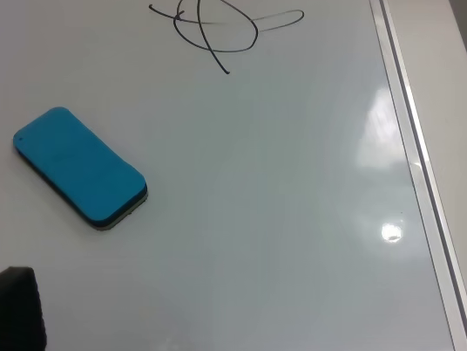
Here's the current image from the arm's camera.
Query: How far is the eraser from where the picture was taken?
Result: roughly 39.6 cm
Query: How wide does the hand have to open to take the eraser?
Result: roughly 5.1 cm
